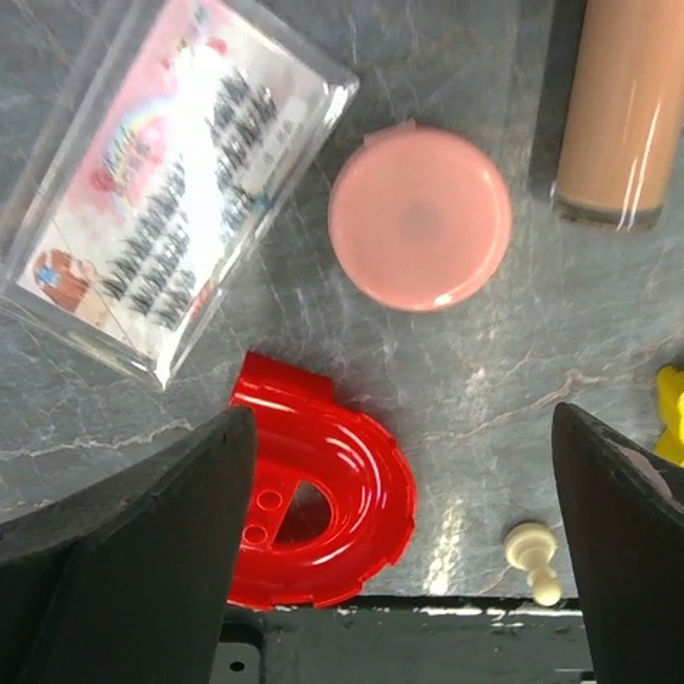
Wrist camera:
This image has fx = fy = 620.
**Does the lash packet lie to the right of the gripper in the frame?
(A) Yes (B) No**
B

**With respect to the lash packet, is the pink disc on the right or the left as seen in the photo?
(A) right (B) left**
A

**In the image, should the lash packet move up or down to reach the pink disc?
(A) down (B) up**
A

**Would moving the gripper ahead by 0.2 metres carry its fingertips past the lash packet?
(A) No (B) Yes**
B

